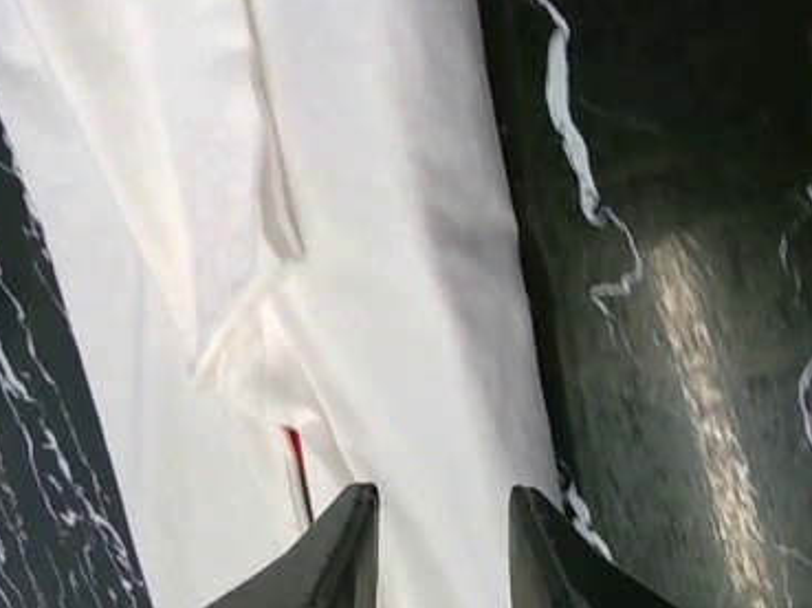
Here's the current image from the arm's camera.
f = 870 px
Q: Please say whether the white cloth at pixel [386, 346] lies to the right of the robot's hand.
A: No.
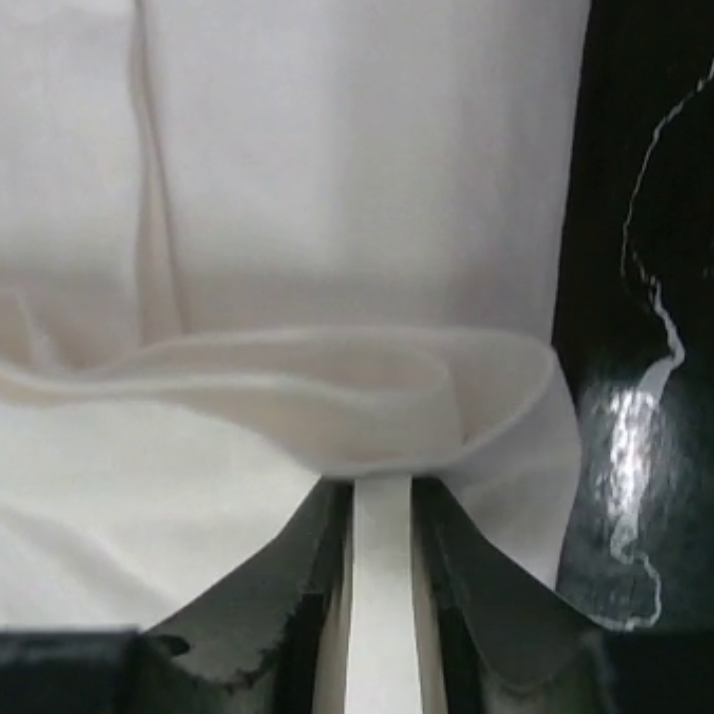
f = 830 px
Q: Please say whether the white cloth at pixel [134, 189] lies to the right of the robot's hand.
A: No.
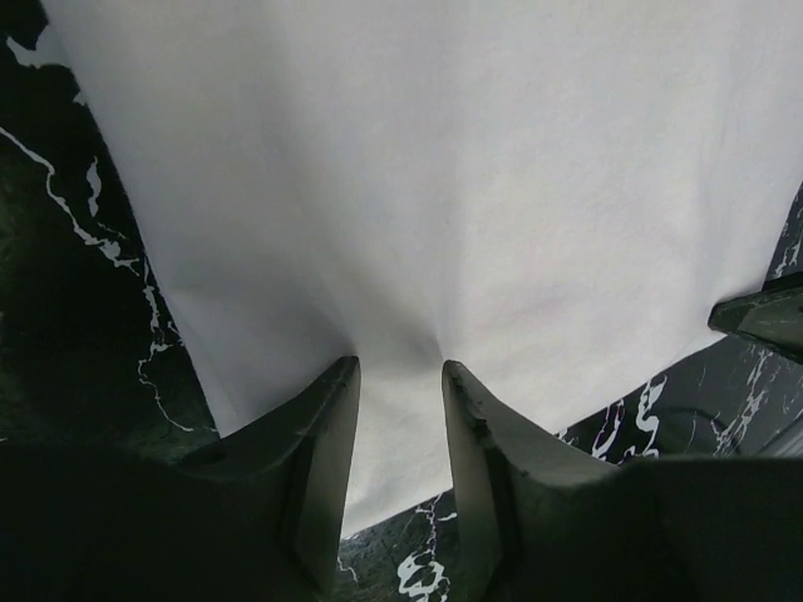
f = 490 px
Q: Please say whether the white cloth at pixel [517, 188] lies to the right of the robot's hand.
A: Yes.
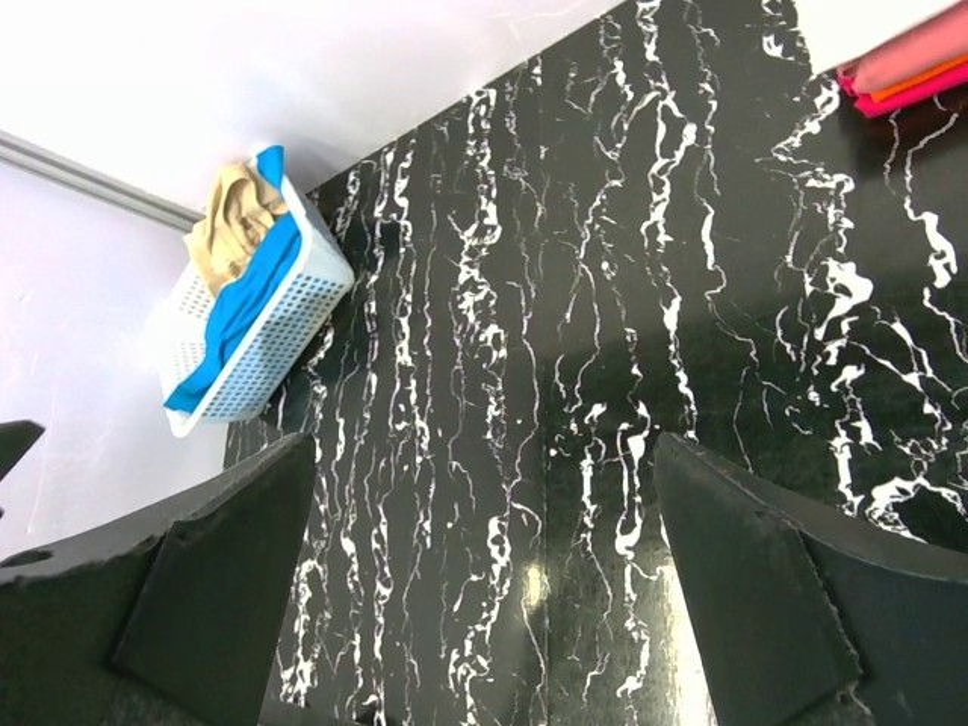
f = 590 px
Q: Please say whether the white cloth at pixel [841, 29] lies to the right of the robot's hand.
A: Yes.
